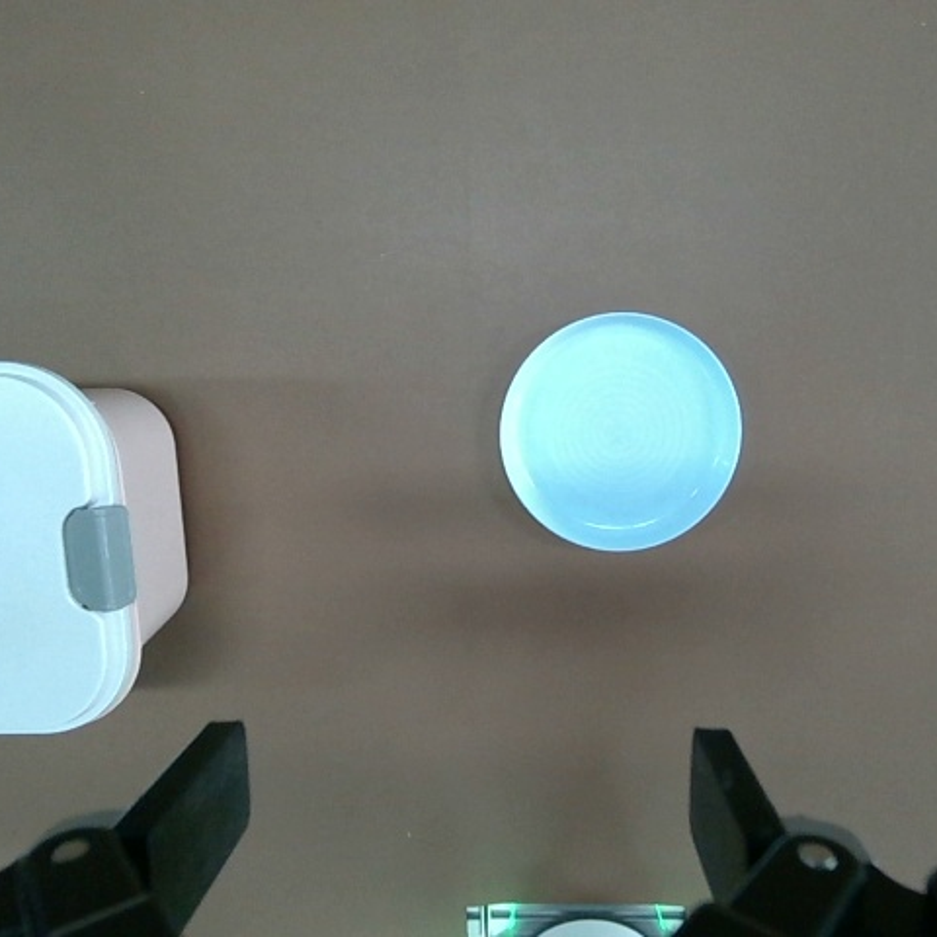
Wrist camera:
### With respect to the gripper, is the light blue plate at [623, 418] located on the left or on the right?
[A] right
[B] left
A

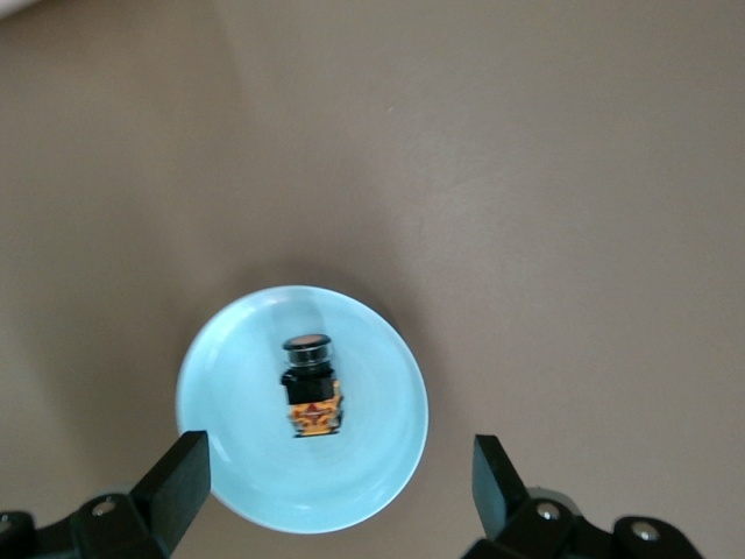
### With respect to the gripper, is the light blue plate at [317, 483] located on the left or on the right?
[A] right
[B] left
B

